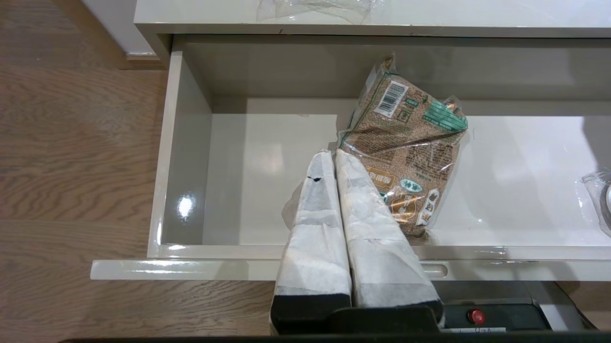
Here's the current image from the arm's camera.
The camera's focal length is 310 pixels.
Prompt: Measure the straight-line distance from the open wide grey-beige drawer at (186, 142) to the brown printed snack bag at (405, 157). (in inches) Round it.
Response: Approx. 13 inches

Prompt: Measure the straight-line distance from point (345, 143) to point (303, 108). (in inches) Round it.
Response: Approx. 5 inches

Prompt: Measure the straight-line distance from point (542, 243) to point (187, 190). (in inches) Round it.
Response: Approx. 23 inches

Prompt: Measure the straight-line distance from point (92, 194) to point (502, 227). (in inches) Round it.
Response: Approx. 42 inches

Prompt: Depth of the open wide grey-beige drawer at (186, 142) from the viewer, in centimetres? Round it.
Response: Approx. 44 centimetres

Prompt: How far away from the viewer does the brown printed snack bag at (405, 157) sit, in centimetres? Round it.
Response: Approx. 50 centimetres

